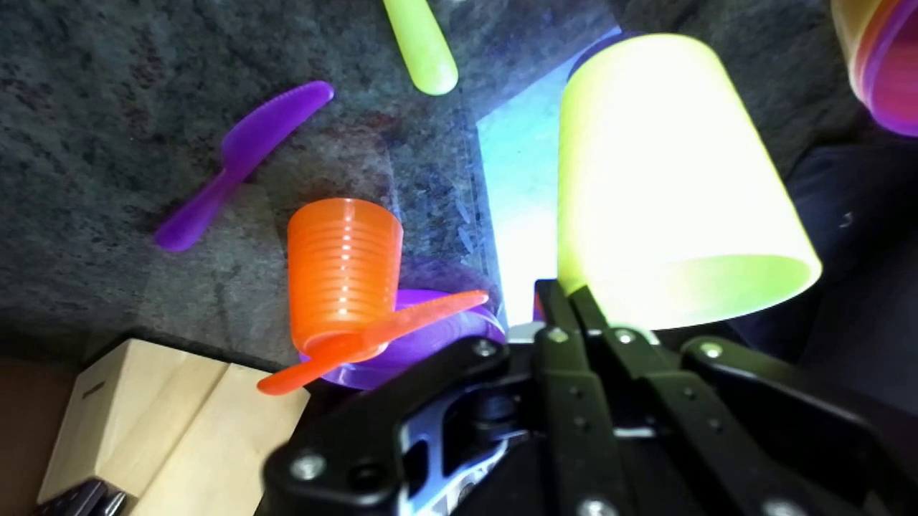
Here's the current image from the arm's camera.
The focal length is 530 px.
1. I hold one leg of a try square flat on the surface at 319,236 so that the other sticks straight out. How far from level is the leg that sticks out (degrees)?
10
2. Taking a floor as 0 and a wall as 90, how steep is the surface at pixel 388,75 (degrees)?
0
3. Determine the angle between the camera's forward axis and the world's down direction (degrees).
56
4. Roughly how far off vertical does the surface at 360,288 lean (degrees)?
7
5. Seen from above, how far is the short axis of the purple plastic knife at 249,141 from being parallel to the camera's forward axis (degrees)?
44
